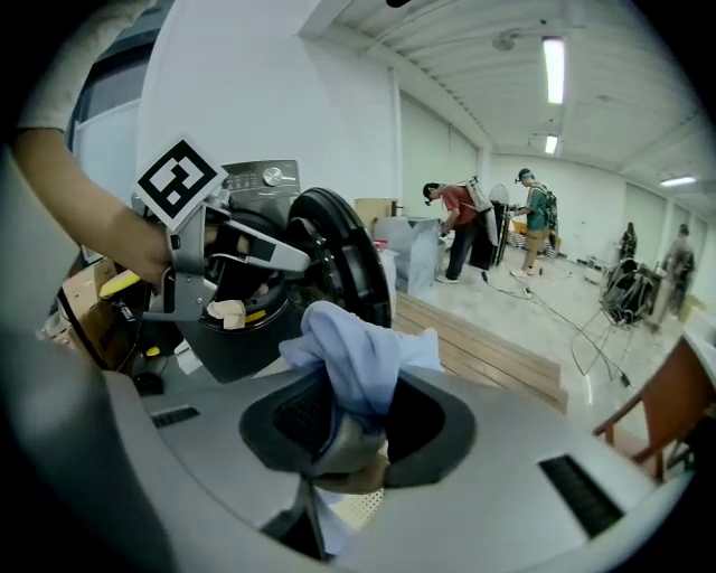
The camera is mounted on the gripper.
### Let me know the depth of the spot at (359, 148). Answer in a sentence.
The spot at (359, 148) sits about 4.8 feet away.

### Say the depth of the spot at (442, 304). Tell me briefly.
Roughly 5.5 feet.

### So how far away from us is the spot at (519, 289) in this picture? Answer in a sentence.
The camera is 6.0 feet from the spot at (519, 289).

### I want to know how far the spot at (442, 315) is from the camera. Answer in a sentence.
It's roughly 4.2 feet from the lens.

